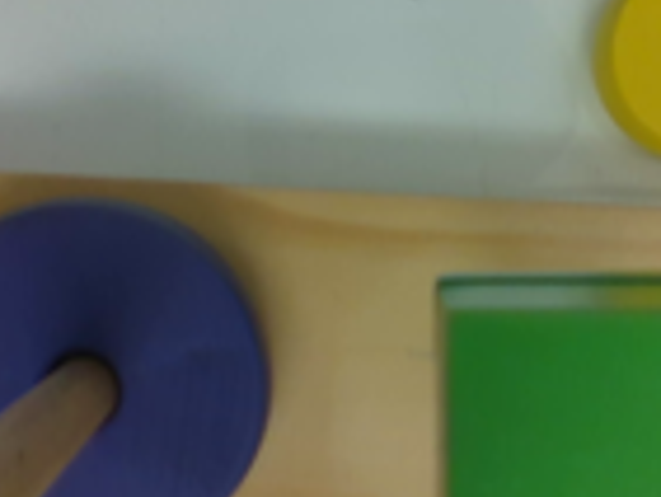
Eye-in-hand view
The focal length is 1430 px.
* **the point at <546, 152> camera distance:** 13.1 in
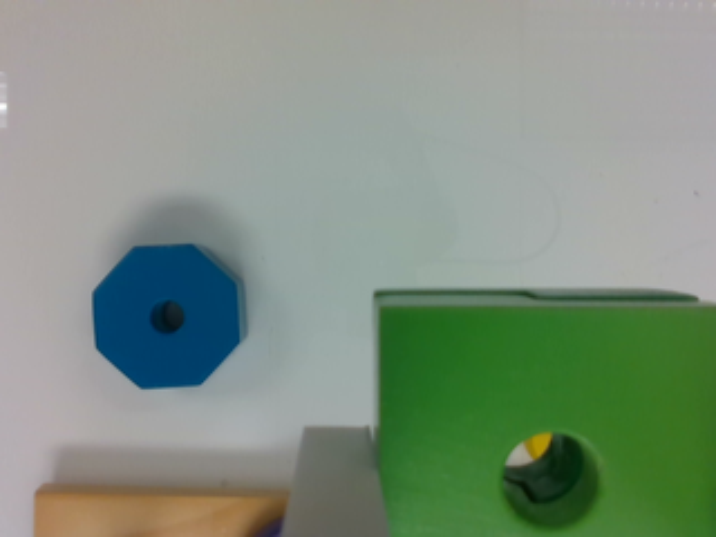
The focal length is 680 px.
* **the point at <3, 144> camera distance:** 14.2 in
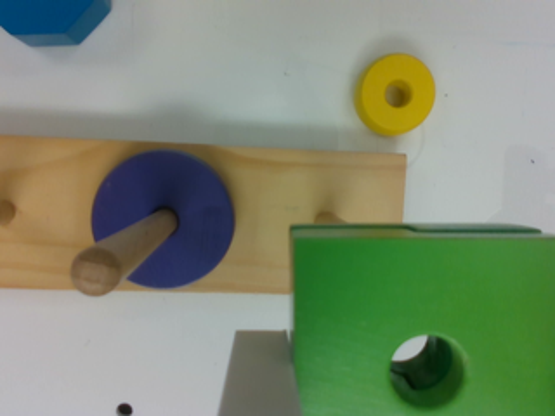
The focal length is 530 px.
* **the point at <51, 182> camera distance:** 11.9 in
